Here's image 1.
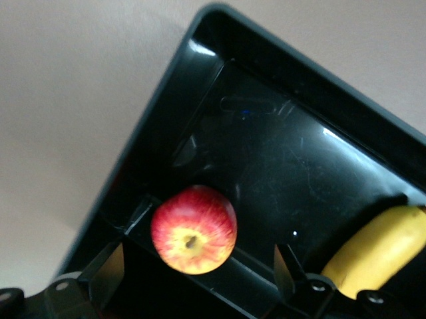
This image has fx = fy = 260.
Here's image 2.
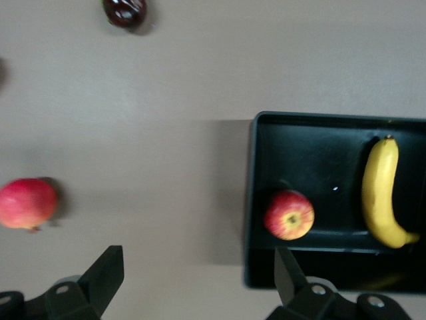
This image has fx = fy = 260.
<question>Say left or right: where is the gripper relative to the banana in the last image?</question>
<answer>left</answer>
